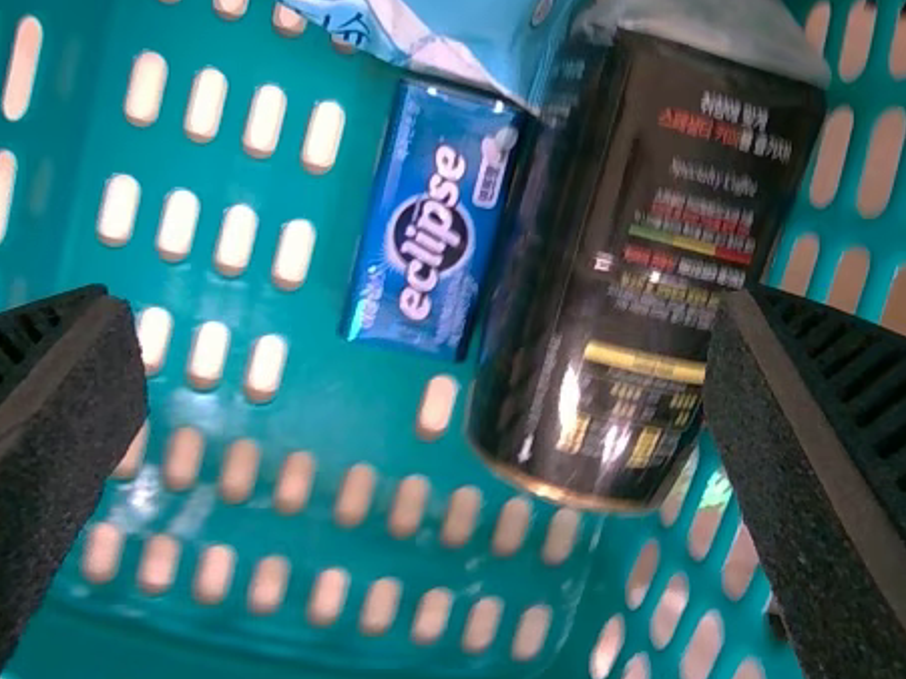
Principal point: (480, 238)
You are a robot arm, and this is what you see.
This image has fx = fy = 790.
Q: Could you estimate the x, y, z coordinates of the small blue pack relative to the camera? I'd like them in metres, and the axes are x right, y down, z forward.
A: -0.013, -0.003, 0.221
Q: Provide the 3D position vector of the dark bottle in the camera's frame, axes x right, y down, z forward, in metres.
A: 0.041, 0.003, 0.186
